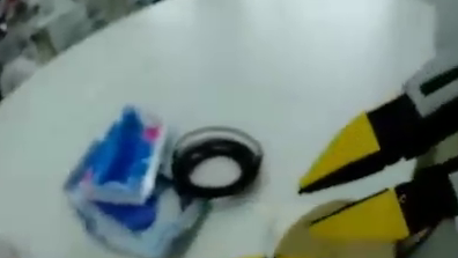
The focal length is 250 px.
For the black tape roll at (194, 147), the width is 0.110 metres.
